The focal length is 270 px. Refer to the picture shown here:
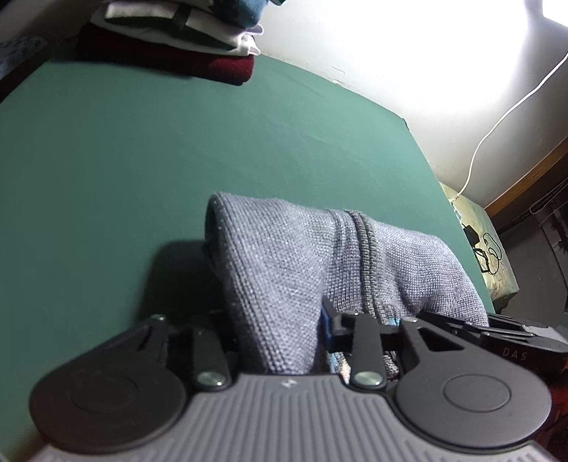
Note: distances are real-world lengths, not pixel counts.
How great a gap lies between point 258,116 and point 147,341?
317 mm

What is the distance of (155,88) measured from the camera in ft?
0.895

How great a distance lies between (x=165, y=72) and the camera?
302 millimetres

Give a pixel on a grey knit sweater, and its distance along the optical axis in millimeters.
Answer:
(283, 255), 124 millimeters

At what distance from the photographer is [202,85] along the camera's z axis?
31.8 centimetres

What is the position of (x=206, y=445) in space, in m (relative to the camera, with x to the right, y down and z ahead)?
(-0.016, 0.042, 0.038)

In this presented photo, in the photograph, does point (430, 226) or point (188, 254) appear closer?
point (188, 254)

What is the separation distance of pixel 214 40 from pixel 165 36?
6.9cm

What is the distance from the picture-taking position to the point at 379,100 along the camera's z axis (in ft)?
2.061

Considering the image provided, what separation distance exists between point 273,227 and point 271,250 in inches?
0.57

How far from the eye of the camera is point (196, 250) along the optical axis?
0.191 meters

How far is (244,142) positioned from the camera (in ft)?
0.935

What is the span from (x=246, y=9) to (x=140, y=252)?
0.976 feet

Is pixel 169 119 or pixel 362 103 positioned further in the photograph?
pixel 362 103

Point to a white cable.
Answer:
(497, 123)

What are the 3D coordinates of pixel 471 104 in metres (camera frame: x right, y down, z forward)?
(0.598, -0.412, 0.627)

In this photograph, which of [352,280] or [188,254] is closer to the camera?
[352,280]

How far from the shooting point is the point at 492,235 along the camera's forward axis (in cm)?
96.5

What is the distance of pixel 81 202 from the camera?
0.534ft
